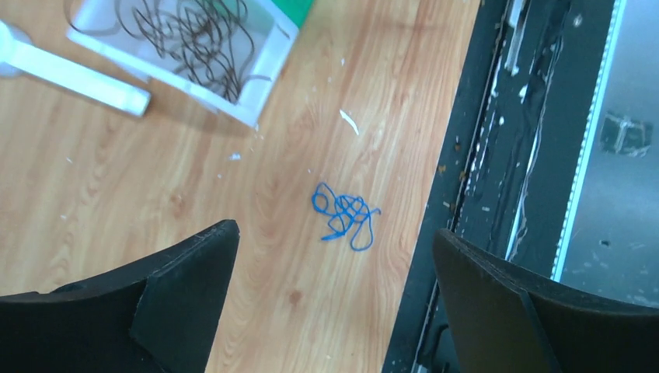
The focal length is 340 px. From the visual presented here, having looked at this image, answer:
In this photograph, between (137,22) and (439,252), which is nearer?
(439,252)

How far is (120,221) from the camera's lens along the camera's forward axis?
37.9 centimetres

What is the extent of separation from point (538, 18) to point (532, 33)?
0.02 meters

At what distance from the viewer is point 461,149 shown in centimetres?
39.0

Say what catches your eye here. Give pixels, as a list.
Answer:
- small blue cable (346,216)

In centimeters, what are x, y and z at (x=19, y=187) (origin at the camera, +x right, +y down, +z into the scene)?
(-36.2, -0.3, 38.0)

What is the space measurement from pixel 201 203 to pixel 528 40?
42.9 cm

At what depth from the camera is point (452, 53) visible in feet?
1.29

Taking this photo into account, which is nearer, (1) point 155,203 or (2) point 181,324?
(2) point 181,324

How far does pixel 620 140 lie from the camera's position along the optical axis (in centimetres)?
38.5

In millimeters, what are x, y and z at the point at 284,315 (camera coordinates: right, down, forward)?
(-57, 140, 375)

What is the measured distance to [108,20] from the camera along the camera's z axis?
322mm

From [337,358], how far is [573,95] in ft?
1.33

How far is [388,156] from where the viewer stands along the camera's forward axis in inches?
15.18

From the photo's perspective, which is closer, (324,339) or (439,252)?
(439,252)

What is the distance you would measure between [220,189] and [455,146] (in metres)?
0.28

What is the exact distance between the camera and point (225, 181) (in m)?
0.38

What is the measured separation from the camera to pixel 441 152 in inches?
15.34
